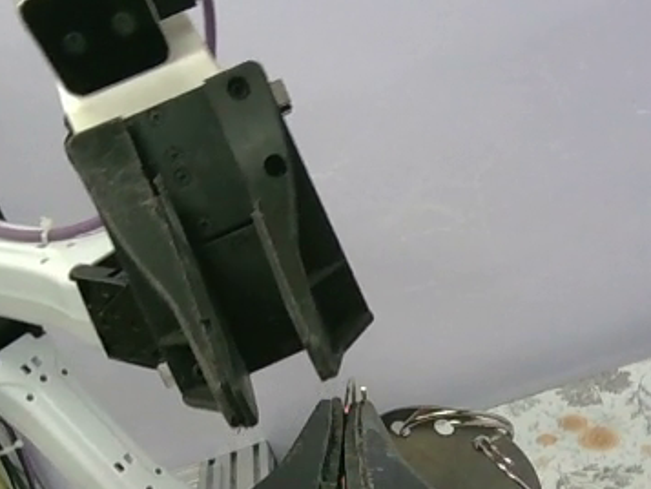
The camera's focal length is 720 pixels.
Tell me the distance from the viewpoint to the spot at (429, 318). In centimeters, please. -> 86.7 cm
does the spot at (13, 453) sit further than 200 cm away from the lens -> no
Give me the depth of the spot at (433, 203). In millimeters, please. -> 823 mm
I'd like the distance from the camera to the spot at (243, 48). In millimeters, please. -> 751 mm
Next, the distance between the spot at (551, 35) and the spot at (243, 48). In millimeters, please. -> 326 mm
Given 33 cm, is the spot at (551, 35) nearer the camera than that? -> no
